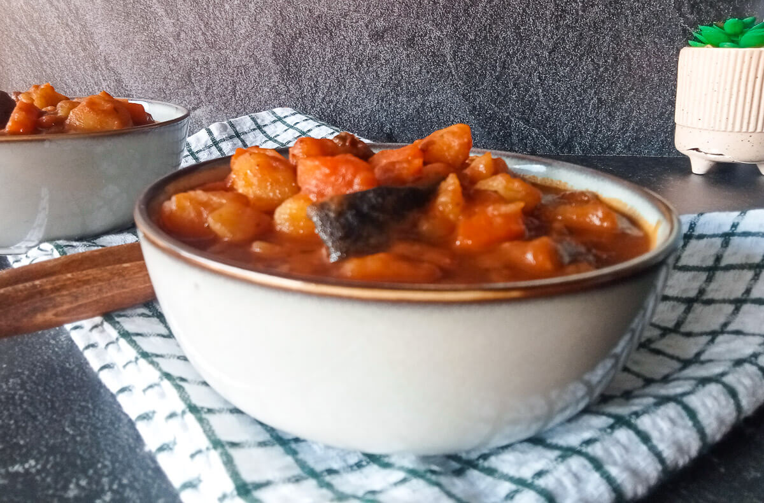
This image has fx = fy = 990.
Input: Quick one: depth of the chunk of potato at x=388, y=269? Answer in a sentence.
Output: In this image, the depth of the chunk of potato at x=388, y=269 is roughly 30.1 centimeters.
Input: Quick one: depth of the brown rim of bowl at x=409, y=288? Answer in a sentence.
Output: In this image, the depth of the brown rim of bowl at x=409, y=288 is roughly 26.5 centimeters.
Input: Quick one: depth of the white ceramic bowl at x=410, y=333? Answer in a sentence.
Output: In this image, the depth of the white ceramic bowl at x=410, y=333 is roughly 27.0 centimeters.
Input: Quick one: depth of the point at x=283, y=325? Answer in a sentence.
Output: In this image, the depth of the point at x=283, y=325 is roughly 27.6 centimeters.
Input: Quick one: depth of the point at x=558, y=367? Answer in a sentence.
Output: In this image, the depth of the point at x=558, y=367 is roughly 28.8 centimeters.
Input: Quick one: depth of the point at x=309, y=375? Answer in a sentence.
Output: In this image, the depth of the point at x=309, y=375 is roughly 28.5 centimeters.
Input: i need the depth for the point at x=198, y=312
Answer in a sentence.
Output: The point at x=198, y=312 lies at roughly 29.6 centimeters from the camera.
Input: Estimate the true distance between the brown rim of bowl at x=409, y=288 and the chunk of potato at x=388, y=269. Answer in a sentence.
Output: From the brown rim of bowl at x=409, y=288 to the chunk of potato at x=388, y=269 it is 3.7 centimeters.
